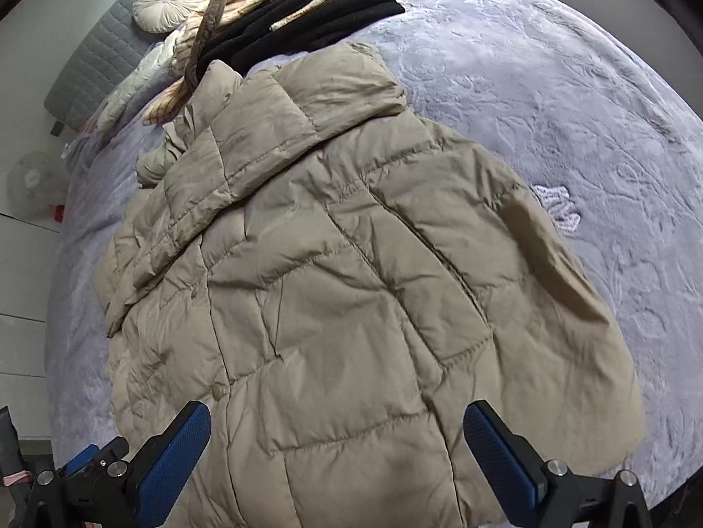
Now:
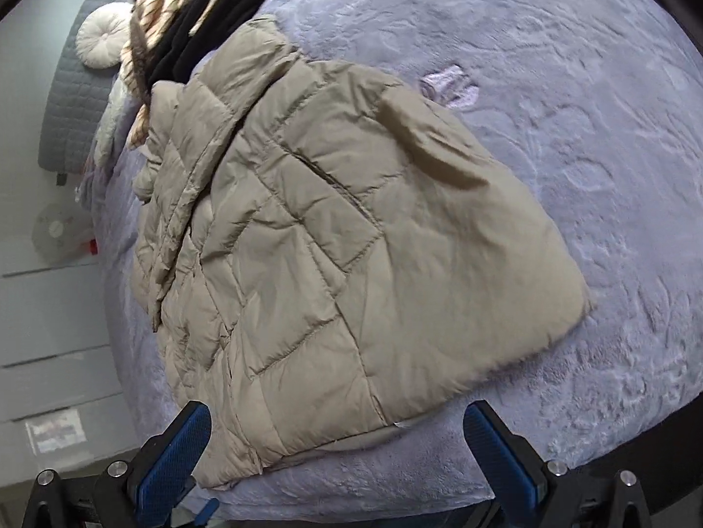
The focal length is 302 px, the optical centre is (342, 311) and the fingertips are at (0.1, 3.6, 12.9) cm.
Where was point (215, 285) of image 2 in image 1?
[226, 319]
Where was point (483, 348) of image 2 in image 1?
[586, 462]
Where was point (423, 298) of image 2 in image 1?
[536, 413]
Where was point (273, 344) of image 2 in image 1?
[324, 423]
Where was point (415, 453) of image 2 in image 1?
out of view
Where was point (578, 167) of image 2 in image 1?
[644, 316]
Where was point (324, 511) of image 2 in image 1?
out of view
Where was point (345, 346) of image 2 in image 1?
[434, 446]
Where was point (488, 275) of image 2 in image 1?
[597, 402]
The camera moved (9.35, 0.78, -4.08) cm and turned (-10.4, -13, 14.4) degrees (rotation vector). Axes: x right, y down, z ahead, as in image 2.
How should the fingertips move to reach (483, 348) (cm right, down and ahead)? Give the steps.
Match in image 1: (586, 462)
Lens distortion: too large to triangulate
Depth by eye: about 11.7 cm
Right of the camera: about 5.9 cm
Down from the camera: about 1.6 cm
Offset = (right, down, depth) - fingertips = (5.9, 1.6, 11.7) - (0.1, 3.6, 12.9) = (5.8, -2.0, -1.2) cm
Would closing now pinch that exact spot? no
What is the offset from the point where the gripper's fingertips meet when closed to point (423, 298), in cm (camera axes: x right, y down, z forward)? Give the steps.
Match in image 1: (536, 413)
Lens distortion: too large to triangulate
Depth by eye: about 14.5 cm
Right of the camera = (x - centre x) * depth / focal length = (423 - 342) * 14.5 / 302 = 3.9 cm
Down from the camera = (y - centre y) * depth / focal length = (298 - 311) * 14.5 / 302 = -0.6 cm
Offset = (right, down, depth) - fingertips = (3.9, -0.6, 14.5) - (0.1, 3.6, 12.9) = (3.8, -4.2, 1.6) cm
Would closing now pinch that exact spot? no
